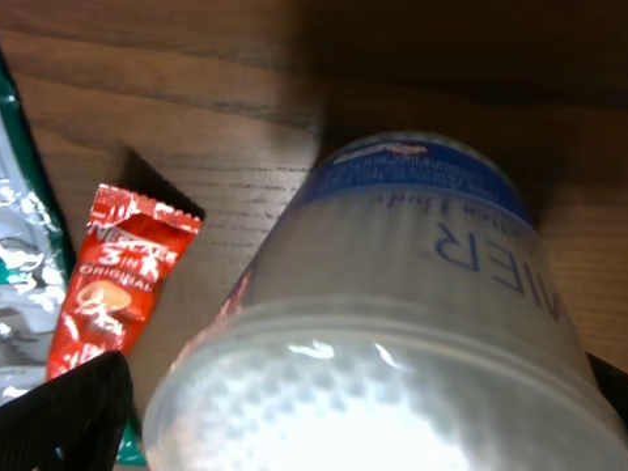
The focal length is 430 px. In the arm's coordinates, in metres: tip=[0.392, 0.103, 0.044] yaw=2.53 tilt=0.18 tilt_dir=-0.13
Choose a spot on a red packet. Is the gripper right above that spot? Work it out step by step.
Red packet: at (141, 233)
Spot straight below the gripper: (368, 256)
Gap right in the picture ~ -0.077 m
Gap up in the picture ~ 0.006 m
Picture right, in the arm's axes = (cos(yaw), sin(yaw)) = (cos(2.53), sin(2.53)) = (-0.819, 0.574)
Picture up, in the arm's axes = (-sin(yaw), cos(yaw)) = (-0.574, -0.819)
Move = gap right * picture right + gap up * picture up = -0.077 * (-0.819, 0.574) + 0.006 * (-0.574, -0.819) = (0.060, -0.049) m
Target = tip + move = (0.392, 0.103) + (0.060, -0.049) = (0.452, 0.054) m
Length of the move = sqrt(0.060**2 + (-0.049)**2) = 0.077 m
Lined up (within 0.02 m)? 0.077 >= 0.02, so no
